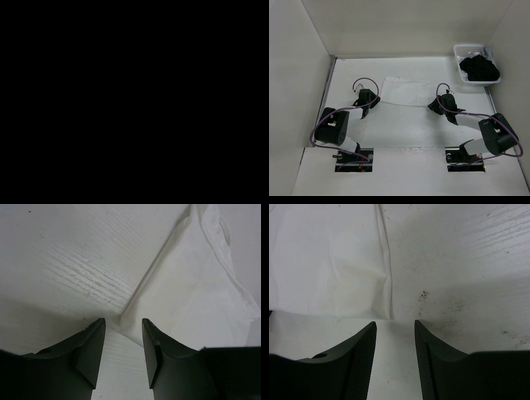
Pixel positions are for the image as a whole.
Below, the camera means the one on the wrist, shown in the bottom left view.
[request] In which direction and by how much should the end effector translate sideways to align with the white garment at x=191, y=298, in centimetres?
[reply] Around 10.0 centimetres to the right.
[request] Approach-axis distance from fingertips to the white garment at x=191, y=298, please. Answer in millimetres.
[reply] About 74 millimetres, forward only.
